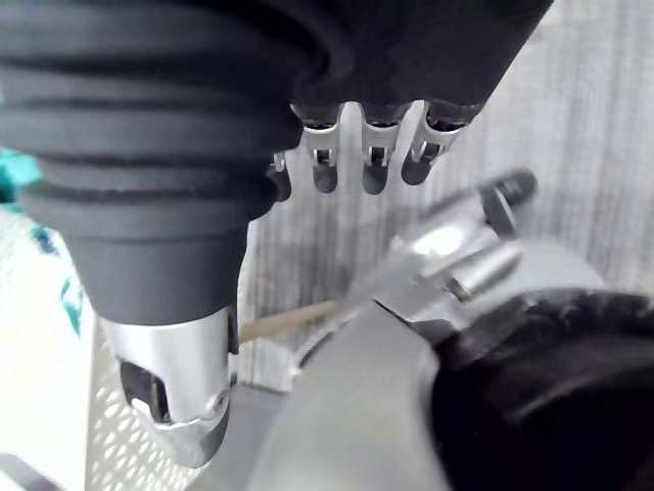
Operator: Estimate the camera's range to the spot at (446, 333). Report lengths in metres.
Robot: ~0.165 m
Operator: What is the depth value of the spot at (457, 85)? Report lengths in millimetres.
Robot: ~85 mm
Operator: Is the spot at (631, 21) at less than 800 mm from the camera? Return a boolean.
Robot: true
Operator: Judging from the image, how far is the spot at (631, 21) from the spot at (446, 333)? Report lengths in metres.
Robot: ~0.600 m
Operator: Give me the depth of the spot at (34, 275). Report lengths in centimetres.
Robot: ~30.0 cm
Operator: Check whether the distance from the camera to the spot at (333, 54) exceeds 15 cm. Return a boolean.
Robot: false
